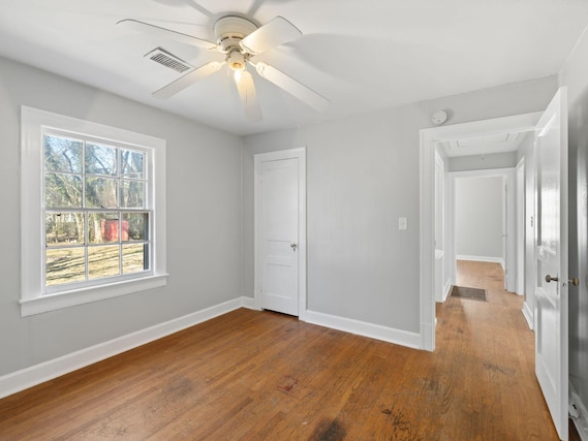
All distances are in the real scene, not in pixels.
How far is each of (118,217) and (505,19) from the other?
3460 mm

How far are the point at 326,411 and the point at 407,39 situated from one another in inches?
100

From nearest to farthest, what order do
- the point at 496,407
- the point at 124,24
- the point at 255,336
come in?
1. the point at 124,24
2. the point at 496,407
3. the point at 255,336

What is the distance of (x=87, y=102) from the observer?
2624 millimetres

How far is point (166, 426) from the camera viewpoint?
187 centimetres

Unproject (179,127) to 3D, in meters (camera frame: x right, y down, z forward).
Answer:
(-1.32, -1.08, 3.39)

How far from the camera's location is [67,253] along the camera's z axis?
8.48 ft

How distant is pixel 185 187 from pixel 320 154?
1.67 metres

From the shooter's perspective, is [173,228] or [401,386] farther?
[173,228]

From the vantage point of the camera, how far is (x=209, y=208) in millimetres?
3758

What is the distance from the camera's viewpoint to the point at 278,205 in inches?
154

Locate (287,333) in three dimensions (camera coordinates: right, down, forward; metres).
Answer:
(-0.07, 1.28, 3.28)

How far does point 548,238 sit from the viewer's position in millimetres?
1944

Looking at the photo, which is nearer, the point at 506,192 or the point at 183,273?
the point at 183,273

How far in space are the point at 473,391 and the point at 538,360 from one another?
60 cm

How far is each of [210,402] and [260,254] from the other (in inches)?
85.3

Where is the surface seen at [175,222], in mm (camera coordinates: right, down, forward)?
(-1364, 24, 3365)

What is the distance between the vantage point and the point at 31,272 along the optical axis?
2318 millimetres

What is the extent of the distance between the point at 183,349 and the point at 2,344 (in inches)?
52.0

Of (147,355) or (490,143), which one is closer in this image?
(147,355)

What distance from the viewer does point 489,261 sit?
311 inches

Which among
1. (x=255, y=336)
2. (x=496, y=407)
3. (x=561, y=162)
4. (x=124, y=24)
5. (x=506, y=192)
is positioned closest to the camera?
(x=124, y=24)

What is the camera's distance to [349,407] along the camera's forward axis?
2.00 metres
